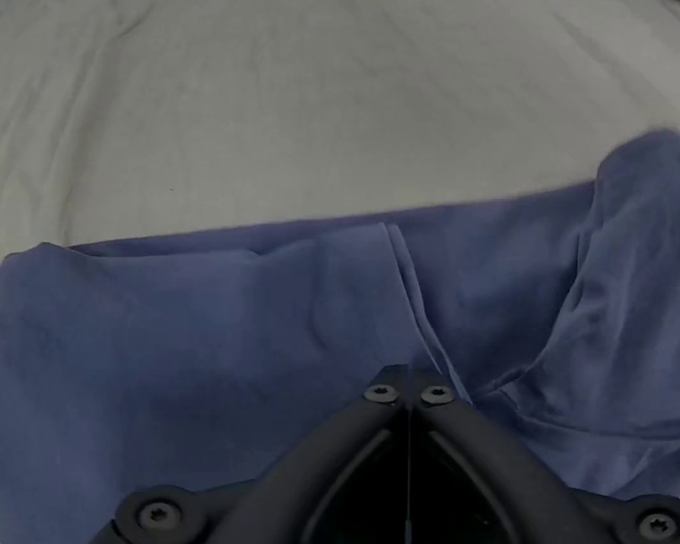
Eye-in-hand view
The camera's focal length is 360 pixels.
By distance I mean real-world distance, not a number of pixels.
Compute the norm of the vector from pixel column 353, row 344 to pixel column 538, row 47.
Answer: Best guess: 13.5 in.
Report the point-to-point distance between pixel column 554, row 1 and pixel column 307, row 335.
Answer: Around 21.9 in.
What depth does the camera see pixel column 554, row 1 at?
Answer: It's about 14.1 in away.
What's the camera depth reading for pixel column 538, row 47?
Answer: Close to 11.0 in.
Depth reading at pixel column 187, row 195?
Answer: Approximately 7.5 in.
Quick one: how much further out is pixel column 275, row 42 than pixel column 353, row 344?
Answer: Something like 4.8 in.
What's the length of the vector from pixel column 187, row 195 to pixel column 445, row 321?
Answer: Best guess: 5.8 in.
